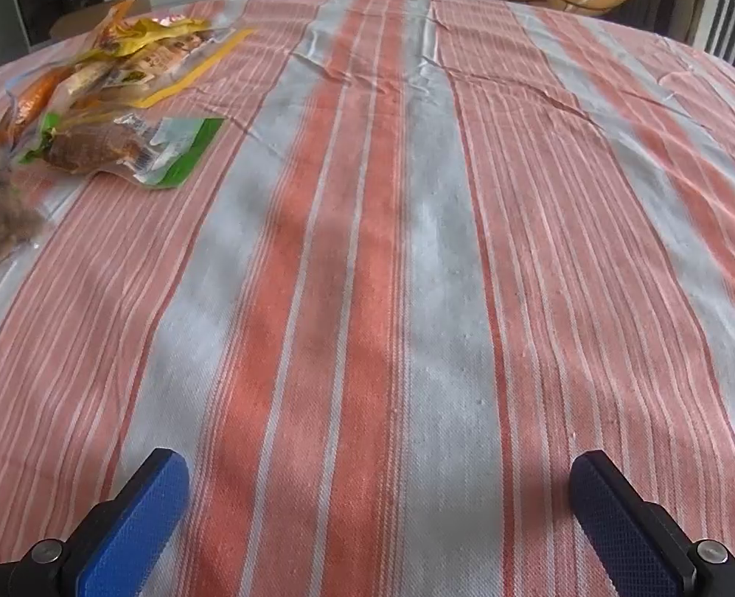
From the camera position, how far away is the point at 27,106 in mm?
206

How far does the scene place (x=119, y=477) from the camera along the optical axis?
0.108 meters

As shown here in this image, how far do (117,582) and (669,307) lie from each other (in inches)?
7.22

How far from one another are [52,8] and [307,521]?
12.383 ft

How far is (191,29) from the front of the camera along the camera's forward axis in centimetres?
31.3

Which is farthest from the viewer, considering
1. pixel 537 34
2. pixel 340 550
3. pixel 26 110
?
pixel 537 34

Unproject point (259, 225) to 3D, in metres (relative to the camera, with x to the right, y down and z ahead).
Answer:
(-0.042, -0.029, 0.173)

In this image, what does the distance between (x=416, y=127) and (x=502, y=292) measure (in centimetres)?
11.2

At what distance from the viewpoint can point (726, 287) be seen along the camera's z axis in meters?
0.147

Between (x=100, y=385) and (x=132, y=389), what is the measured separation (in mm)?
13

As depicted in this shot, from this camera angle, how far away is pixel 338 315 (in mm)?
143

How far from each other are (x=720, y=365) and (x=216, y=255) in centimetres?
18.9

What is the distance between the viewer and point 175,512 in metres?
0.096

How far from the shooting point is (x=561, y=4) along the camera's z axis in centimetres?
130.5

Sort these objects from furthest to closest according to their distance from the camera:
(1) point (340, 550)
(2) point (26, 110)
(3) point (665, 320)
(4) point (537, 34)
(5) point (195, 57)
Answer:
(4) point (537, 34)
(5) point (195, 57)
(2) point (26, 110)
(3) point (665, 320)
(1) point (340, 550)

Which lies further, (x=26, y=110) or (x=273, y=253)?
(x=26, y=110)

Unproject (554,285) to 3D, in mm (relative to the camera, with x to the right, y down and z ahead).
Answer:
(65, -5, 149)

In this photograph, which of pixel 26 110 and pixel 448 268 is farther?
pixel 26 110

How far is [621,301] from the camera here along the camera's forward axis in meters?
0.144

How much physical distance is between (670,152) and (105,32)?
37.3 cm

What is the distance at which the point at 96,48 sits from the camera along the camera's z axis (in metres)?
0.235

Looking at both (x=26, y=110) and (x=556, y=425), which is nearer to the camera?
(x=556, y=425)

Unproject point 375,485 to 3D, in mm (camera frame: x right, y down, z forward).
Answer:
(2, 47, 108)
